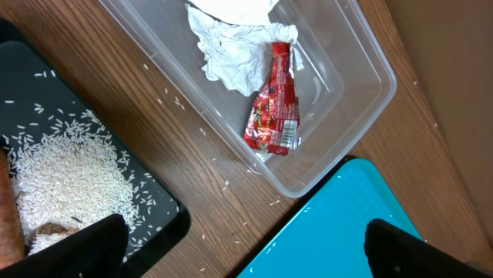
How much does the wrist need to advance for the fingertips to be even with the red wrapper near (273, 126)? [inches] Reply in plain English. 8.6 inches in the pointing direction.
move needed by the fingertips to reach the black tray near (28, 89), gripper frame
[inches] Reply in plain English. Should be 8.5 inches to the left, 0.4 inches up and 6.7 inches forward.
Identify whether the red wrapper near (273, 126) is left or right of the gripper in the image. Reply in plain English. It's right for the red wrapper near (273, 126).
